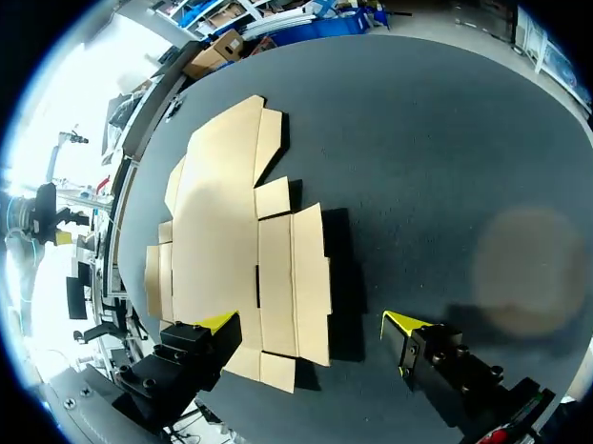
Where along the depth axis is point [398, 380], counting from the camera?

115 mm

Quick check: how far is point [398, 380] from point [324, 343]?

79 mm

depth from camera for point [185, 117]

420 mm

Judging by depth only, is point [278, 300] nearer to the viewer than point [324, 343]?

No

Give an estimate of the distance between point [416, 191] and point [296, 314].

153 mm

